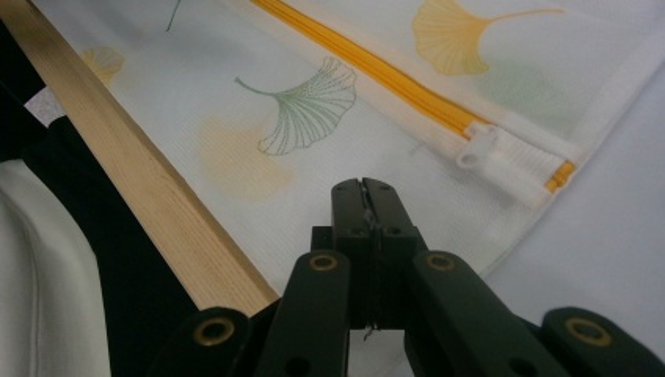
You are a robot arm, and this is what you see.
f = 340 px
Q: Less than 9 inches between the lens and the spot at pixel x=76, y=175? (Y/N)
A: N
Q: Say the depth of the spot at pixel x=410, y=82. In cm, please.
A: 14.2 centimeters
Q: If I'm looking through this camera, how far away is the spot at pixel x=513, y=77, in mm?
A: 132 millimeters
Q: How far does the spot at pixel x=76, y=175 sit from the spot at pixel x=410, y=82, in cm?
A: 27.9 centimeters
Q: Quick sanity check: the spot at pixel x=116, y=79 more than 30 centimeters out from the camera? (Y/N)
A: N
